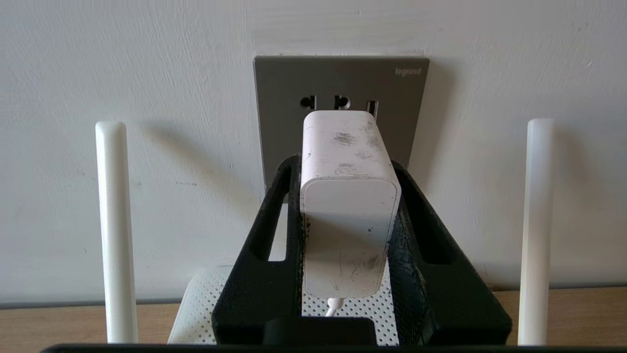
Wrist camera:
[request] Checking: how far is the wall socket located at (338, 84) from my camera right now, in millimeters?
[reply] 162 mm
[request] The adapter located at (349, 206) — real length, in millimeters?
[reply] 71 mm
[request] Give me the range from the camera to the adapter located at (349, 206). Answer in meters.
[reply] 0.095 m
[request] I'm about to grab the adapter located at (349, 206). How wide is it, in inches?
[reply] 1.1 in
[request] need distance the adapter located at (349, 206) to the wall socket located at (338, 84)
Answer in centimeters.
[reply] 8.7 cm
